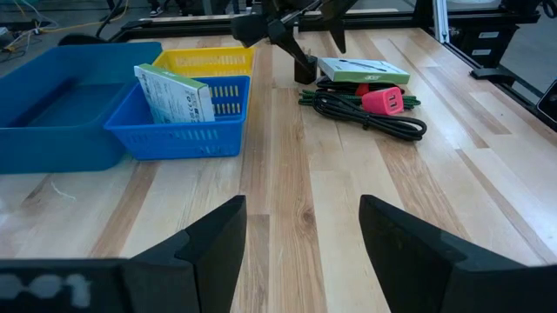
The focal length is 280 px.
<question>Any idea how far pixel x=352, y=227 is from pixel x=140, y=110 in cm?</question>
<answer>29.1</answer>
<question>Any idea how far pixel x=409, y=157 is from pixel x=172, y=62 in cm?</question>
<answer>39.5</answer>
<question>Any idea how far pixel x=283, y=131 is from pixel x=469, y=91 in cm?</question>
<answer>31.6</answer>
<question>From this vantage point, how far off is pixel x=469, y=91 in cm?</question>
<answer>44.9</answer>
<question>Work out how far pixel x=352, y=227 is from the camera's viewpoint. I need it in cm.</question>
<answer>26.4</answer>
